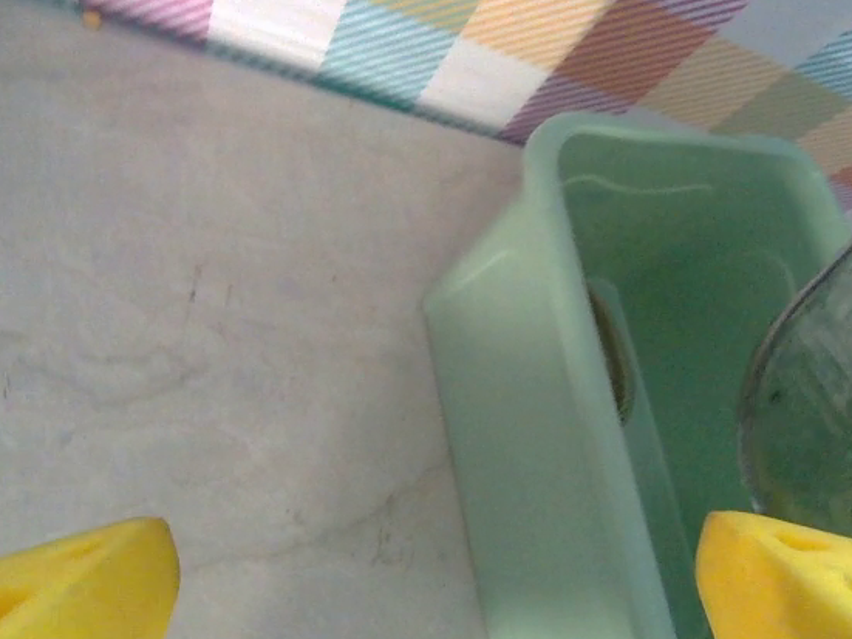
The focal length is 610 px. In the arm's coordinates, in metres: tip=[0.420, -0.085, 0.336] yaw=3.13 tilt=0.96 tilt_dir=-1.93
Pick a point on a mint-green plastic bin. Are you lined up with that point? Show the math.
Mint-green plastic bin: pixel (698, 231)
Spot straight below the gripper: (198, 577)
Error right in the picture ≈ 0.316 m
Error up in the picture ≈ 0.245 m
Picture right, in the arm's axes = (cos(yaw), sin(yaw)) = (cos(3.13), sin(3.13)) = (-1.000, 0.012)
Picture up, in the arm's axes = (-sin(yaw), cos(yaw)) = (-0.012, -1.000)
Move = error right × picture right + error up × picture up = 0.316 × (-1.000, 0.012) + 0.245 × (-0.012, -1.000) = (-0.319, -0.241) m
Goal = tip + move = (0.420, -0.085) + (-0.319, -0.241) = (0.101, -0.326) m
Distance to move = √((-0.319)² + (-0.241)²) = 0.400 m
Lined up (within 0.02 m)? 0.400 ≥ 0.02, so no
